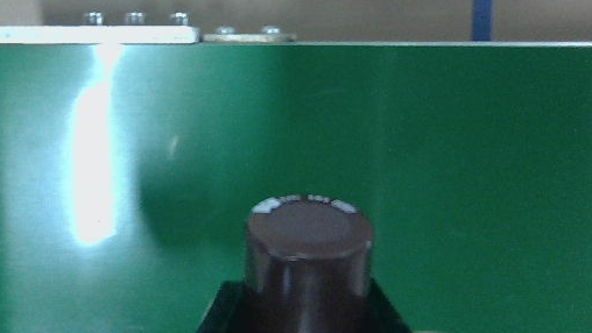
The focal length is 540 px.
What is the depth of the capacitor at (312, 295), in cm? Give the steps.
True span ≈ 2.7 cm
Opposite edges: (248, 295), (366, 295)
Apparent span = 366 - 248 = 118 px
Distance from the camera = focal length · true span / apparent span = 540 · 2.7 / 118 = 12.4 cm
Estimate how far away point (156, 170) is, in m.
0.188
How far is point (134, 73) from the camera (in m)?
0.183
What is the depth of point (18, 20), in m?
0.243
